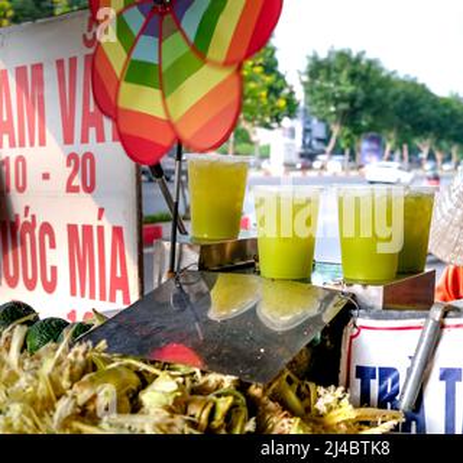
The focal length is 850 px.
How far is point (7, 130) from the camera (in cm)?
202.7
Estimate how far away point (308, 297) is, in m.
1.169
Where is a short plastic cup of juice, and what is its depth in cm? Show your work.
Location: (369, 232)
Opposite edges: (369, 282), (371, 187)
Size in pixels = sqrt((371 - 369)**2 + (282 - 187)**2) = 95 px
Real size ~ 13.5 cm
Depth = focal length * real size / size in pixels = 850 * 13.5 / 95 = 120.8 cm
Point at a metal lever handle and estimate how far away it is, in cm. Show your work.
Location: (423, 356)
Opposite edges: (402, 411), (440, 304)
Size in pixels = sqrt((440 - 402)**2 + (411 - 304)**2) = 114 px
Real size ~ 14.6 cm
Depth = focal length * real size / size in pixels = 850 * 14.6 / 114 = 108.9 cm
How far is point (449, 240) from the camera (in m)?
1.591
